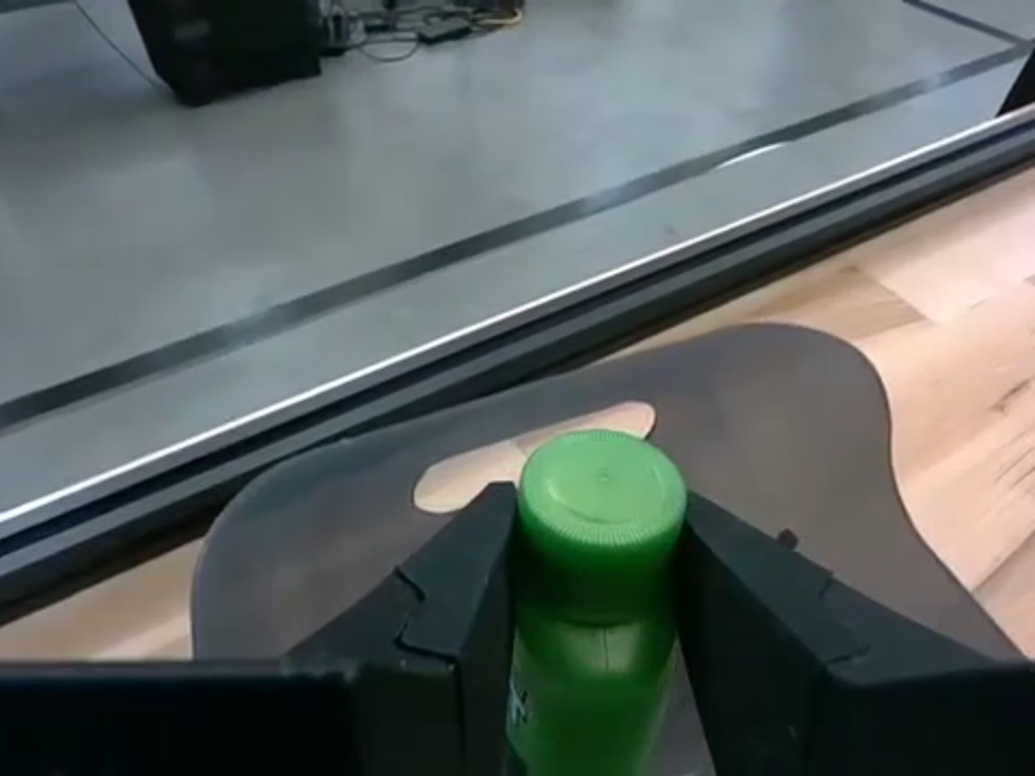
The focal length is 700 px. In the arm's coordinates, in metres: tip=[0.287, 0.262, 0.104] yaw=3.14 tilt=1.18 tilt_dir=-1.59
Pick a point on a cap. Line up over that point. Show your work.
Cap: at (600, 501)
Going straight down, the gripper lands at: (592, 516)
Offset right in the picture: about -0.001 m
Offset up in the picture: about -0.009 m, ignoring height (the point only appears above the landing spot because of the viewpoint)
Picture right, in the arm's axes = (cos(yaw), sin(yaw)) = (cos(3.14), sin(3.14)) = (-1.000, 0.002)
Picture up, in the arm's axes = (-sin(yaw), cos(yaw)) = (-0.002, -1.000)
Move = offset right * picture right + offset up * picture up = -0.001 * (-1.000, 0.002) + (-0.009) * (-0.002, -1.000) = (0.001, 0.009) m
New position = tip + move = (0.287, 0.262) + (0.001, 0.009) = (0.288, 0.271) m
Distance to move = sqrt(0.001^2 + 0.009^2) = 0.009 m
Lined up before moving (within 0.02 m)? 0.009 < 0.02, so yes
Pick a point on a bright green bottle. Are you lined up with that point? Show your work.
Bright green bottle: at (596, 645)
Going straight down, the gripper lands at: (592, 516)
Offset right in the picture: about 0.000 m
Offset up in the picture: about -0.021 m
Picture right, in the arm's axes = (cos(yaw), sin(yaw)) = (cos(3.14), sin(3.14)) = (-1.000, 0.002)
Picture up, in the arm's axes = (-sin(yaw), cos(yaw)) = (-0.002, -1.000)
Move = offset right * picture right + offset up * picture up = 0.000 * (-1.000, 0.002) + (-0.021) * (-0.002, -1.000) = (0.000, 0.021) m
New position = tip + move = (0.287, 0.262) + (0.000, 0.021) = (0.287, 0.283) m
Distance to move = sqrt(0.000^2 + 0.021^2) = 0.021 m
Lined up (within 0.02 m)? 0.021 >= 0.02, so no
